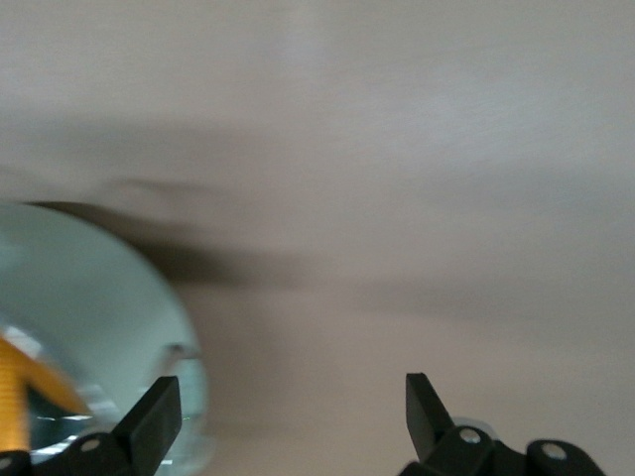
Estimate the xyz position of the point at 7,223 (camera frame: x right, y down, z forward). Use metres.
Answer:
(-0.175, -0.009, 0.213)

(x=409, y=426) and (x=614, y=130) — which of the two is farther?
(x=614, y=130)

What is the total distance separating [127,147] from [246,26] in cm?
11.9

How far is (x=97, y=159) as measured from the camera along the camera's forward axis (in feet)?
0.902

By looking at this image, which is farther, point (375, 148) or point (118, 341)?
point (375, 148)

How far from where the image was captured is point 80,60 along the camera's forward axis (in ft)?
0.844

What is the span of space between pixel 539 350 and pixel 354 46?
0.300 meters

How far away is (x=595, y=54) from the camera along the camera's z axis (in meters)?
0.275

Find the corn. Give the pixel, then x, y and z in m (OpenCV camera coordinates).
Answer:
[19, 398], at (-0.183, 0.097, 0.232)

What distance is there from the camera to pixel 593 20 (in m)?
0.269

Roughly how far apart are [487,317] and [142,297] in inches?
10.71

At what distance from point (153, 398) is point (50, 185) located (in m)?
0.225

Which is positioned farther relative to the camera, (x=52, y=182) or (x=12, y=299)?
(x=52, y=182)

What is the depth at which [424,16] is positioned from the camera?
26.2 centimetres

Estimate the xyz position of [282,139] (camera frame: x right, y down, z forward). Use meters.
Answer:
(-0.027, -0.073, 0.278)

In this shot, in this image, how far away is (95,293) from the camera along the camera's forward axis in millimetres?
208

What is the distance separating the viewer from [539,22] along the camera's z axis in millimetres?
267

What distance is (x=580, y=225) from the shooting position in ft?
1.019
